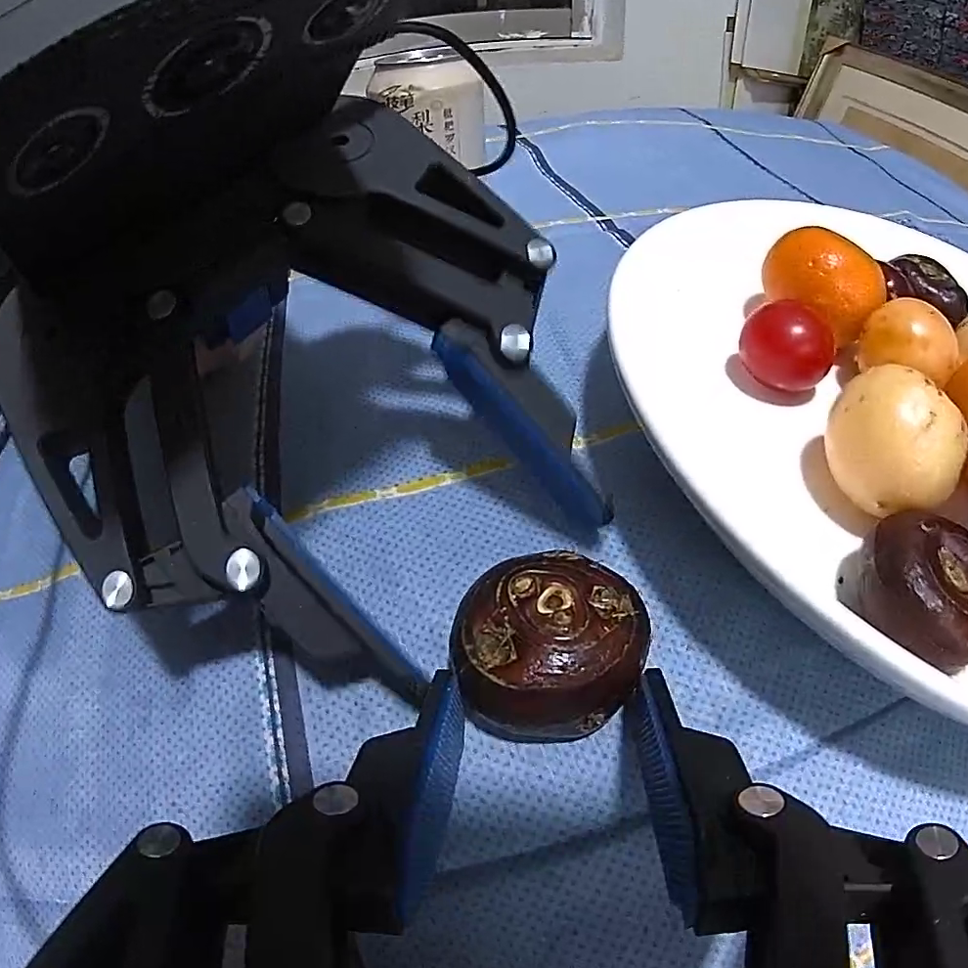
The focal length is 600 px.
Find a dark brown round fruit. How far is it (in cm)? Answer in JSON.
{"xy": [550, 647], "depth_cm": 11.6}
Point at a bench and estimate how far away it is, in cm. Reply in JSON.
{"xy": [59, 750], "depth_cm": 11.6}
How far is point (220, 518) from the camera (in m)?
0.108
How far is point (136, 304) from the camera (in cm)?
9.9
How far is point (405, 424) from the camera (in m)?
0.190
